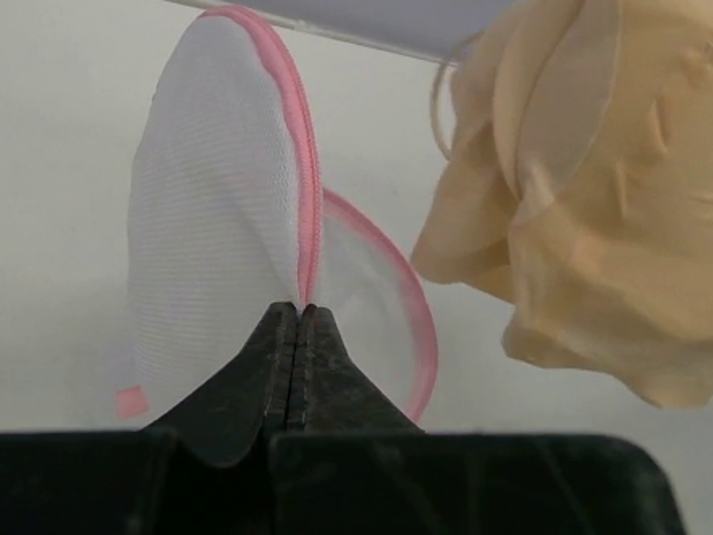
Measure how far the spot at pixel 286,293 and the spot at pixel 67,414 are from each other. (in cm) 26.3
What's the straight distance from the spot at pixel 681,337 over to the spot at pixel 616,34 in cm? 10.4
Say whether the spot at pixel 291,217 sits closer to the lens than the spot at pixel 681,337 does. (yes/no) Yes
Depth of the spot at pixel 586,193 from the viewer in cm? 21.6
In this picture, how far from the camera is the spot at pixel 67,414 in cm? 35.1
